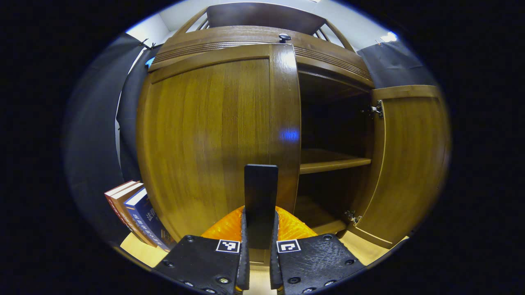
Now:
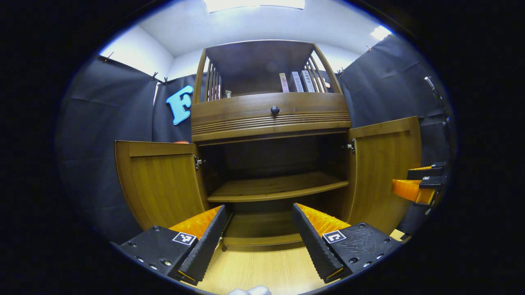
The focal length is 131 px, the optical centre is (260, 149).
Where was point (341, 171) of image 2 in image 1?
[359, 145]
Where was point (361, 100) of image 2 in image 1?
hidden
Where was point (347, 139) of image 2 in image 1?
[370, 101]
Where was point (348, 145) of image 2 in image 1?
[373, 107]
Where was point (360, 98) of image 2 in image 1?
hidden
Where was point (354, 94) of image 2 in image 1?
hidden
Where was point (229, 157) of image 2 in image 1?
hidden
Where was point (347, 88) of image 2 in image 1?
hidden
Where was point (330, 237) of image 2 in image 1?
on the gripper
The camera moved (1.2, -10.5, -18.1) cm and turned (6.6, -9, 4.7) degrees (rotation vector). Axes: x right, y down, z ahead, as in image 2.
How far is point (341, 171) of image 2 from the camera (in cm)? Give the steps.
Same point in image 1: (359, 145)
Lens distortion: too large to triangulate
Estimated depth ≈ 44.4 cm
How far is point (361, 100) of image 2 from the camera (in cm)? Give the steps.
Same point in image 1: hidden, so can't triangulate
Estimated depth ≈ 81.0 cm
